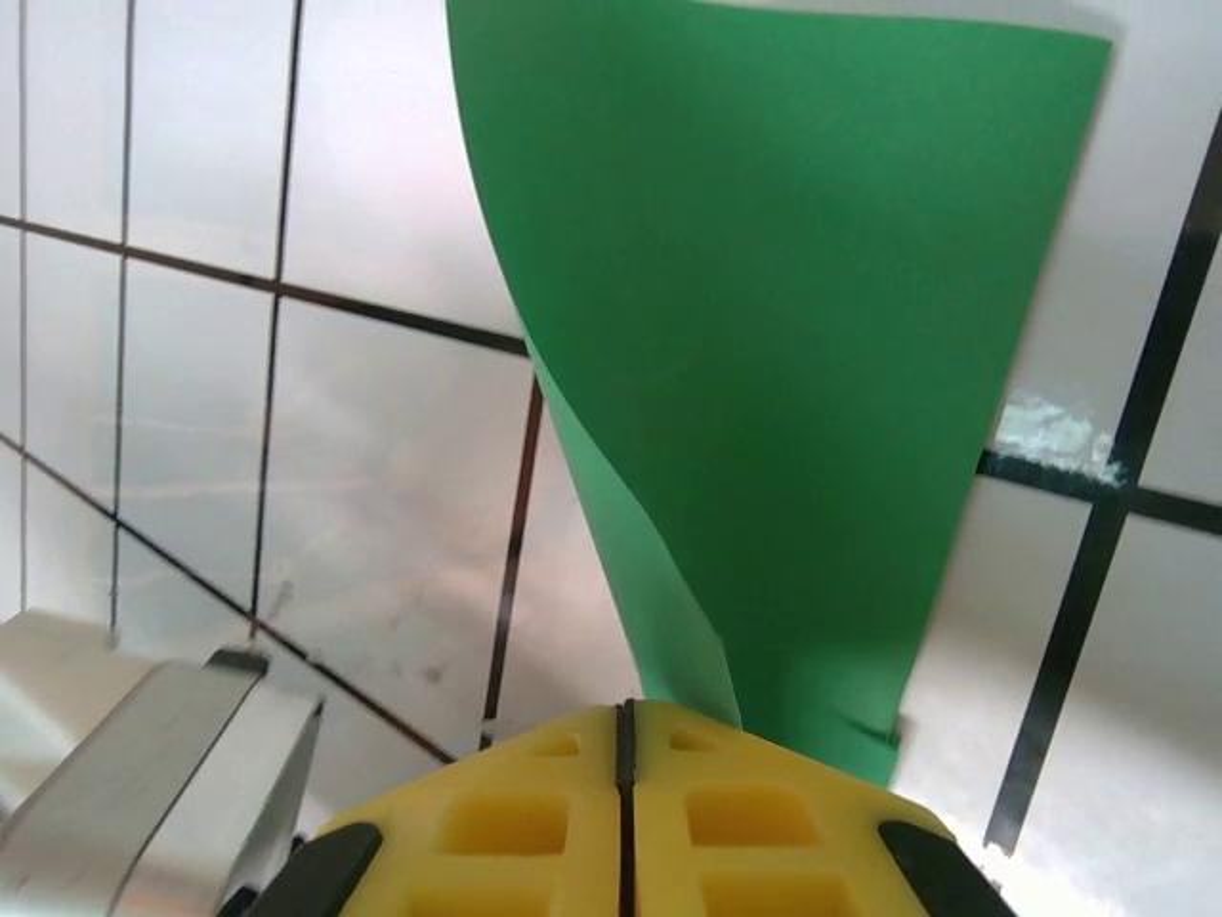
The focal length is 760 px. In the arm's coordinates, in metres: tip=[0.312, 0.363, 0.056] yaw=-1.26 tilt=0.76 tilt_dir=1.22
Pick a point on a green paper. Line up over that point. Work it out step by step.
Green paper: at (770, 224)
Spot straight below the gripper: (770, 665)
Gap right in the image ≈ 0.002 m
Gap up in the image ≈ 0.072 m
Image right, in the arm's axes = (cos(yaw), sin(yaw)) = (cos(-1.26), sin(-1.26)) = (0.306, -0.952)
Image up, in the arm's axes = (-sin(yaw), cos(yaw)) = (0.952, 0.306)
Move = gap right * image right + gap up * image up = 0.002 * (0.306, -0.952) + 0.072 * (0.952, 0.306) = (0.069, 0.020) m
Target = tip + move = (0.312, 0.363) + (0.069, 0.020) = (0.381, 0.383) m
Length of the move = sqrt(0.069^2 + 0.020^2) = 0.072 m
Lined up before moving (within 0.02 m)? 0.072 >= 0.02, so no
